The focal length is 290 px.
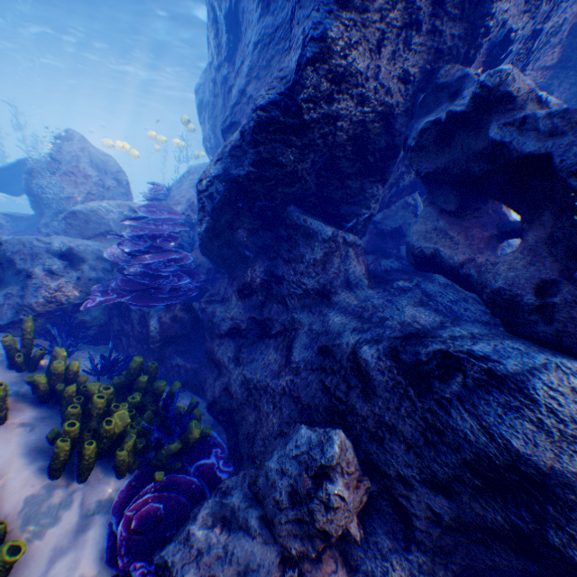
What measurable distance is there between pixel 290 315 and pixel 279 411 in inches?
50.2

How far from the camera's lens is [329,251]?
401 cm

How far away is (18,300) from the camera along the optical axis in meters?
4.68

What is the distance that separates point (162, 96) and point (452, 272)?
132ft

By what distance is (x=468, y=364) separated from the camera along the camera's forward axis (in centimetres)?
235

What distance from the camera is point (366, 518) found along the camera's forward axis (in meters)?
2.62

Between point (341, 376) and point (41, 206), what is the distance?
37.9 feet

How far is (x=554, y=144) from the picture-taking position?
85.6 inches

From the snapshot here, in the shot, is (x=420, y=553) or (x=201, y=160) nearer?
(x=420, y=553)

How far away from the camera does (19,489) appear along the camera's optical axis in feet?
8.68

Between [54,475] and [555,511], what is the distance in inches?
165

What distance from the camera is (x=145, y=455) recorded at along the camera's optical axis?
335 centimetres

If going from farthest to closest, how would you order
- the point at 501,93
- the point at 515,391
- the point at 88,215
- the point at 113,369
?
the point at 88,215 → the point at 113,369 → the point at 501,93 → the point at 515,391

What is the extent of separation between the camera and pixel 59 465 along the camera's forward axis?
8.95 feet

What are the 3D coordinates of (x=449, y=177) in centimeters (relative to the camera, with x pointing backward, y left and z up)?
(-300, -167, 116)

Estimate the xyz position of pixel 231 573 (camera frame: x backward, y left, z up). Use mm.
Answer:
(-2230, 443, -2206)

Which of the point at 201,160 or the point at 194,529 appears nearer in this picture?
the point at 194,529

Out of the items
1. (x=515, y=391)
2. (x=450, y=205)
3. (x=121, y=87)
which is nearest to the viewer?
(x=515, y=391)

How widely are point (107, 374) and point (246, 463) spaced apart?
96.7 inches

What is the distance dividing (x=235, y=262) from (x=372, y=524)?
12.5 ft

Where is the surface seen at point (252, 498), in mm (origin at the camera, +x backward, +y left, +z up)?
(-2527, 312, -1836)

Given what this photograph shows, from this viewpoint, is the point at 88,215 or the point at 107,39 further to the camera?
the point at 107,39

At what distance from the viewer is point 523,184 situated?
2.55 m
